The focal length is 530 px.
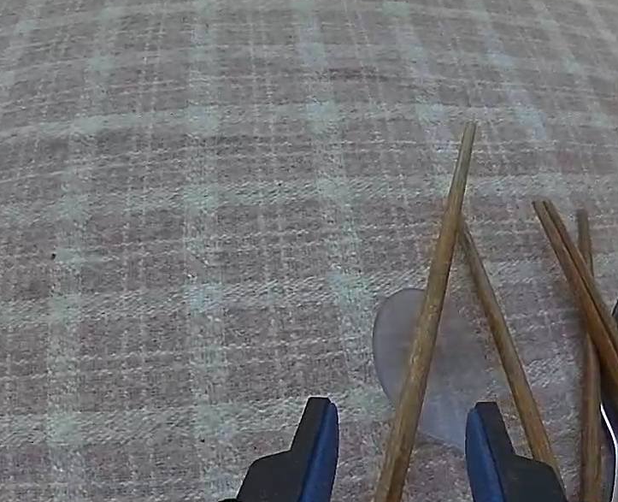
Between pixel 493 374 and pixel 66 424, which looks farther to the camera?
pixel 493 374

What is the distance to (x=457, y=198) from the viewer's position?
0.193 metres

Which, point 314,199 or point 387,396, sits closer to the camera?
point 387,396

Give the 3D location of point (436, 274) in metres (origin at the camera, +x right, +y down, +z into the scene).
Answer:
(0.043, 0.008, 0.174)

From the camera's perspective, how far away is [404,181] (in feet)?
0.660

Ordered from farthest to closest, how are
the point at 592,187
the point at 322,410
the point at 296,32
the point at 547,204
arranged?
the point at 296,32 → the point at 592,187 → the point at 547,204 → the point at 322,410

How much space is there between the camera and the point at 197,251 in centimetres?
17.8

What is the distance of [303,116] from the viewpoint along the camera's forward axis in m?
0.212

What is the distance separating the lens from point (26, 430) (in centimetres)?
14.3

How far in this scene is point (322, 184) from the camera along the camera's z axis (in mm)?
196

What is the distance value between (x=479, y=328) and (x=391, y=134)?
0.288 ft

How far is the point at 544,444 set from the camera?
14.4 centimetres

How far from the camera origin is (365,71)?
22.9 centimetres

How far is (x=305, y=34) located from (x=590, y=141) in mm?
147

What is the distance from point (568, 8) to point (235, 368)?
0.986ft

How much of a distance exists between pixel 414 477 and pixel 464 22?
9.02 inches

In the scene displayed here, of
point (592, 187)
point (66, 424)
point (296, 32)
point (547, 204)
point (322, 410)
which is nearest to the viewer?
point (322, 410)

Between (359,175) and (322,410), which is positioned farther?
(359,175)

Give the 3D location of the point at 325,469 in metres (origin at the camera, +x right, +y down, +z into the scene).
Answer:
(0.002, 0.043, 0.098)

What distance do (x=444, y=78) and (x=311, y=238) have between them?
110 mm

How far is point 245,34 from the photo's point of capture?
0.233 metres

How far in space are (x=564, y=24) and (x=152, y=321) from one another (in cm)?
28.4

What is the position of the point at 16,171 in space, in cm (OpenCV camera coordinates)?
(-11.8, -3.3, 18.7)
